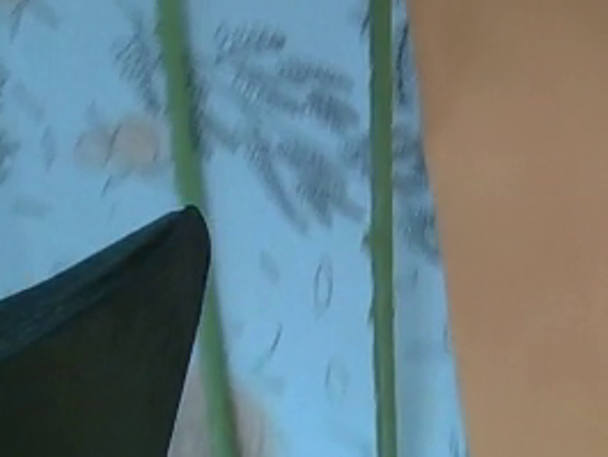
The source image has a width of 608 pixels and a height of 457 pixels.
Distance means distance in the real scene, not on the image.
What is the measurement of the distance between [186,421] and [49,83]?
90 mm

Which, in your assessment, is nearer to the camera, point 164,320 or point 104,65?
point 164,320

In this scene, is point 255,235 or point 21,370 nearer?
point 21,370

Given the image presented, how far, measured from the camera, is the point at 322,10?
0.200 m

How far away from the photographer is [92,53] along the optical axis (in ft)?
0.721

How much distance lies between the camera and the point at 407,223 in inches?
8.24

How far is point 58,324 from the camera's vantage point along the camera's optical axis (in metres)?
0.104

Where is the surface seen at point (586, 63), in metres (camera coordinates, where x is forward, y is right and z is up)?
(0.186, 0.061, 0.035)

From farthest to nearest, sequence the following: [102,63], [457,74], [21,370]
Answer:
1. [102,63]
2. [457,74]
3. [21,370]

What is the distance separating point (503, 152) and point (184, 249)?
0.084 meters

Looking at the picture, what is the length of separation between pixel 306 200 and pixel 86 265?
9.5 cm

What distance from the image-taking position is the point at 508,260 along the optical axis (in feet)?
0.672

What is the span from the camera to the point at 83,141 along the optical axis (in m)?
0.227

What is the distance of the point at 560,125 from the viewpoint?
0.192 meters

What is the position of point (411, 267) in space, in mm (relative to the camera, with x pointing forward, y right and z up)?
(212, 25, -9)

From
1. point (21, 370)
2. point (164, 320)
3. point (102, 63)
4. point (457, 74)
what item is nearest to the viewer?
point (21, 370)

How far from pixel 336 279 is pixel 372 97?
4.5cm

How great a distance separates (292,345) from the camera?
0.227 meters

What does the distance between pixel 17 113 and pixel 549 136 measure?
12.8cm

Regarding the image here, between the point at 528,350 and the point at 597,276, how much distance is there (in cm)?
2.4

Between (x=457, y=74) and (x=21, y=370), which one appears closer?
(x=21, y=370)

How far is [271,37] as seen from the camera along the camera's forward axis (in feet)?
0.675

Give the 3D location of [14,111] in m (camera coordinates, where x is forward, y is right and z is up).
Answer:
(0.230, -0.069, 0.029)
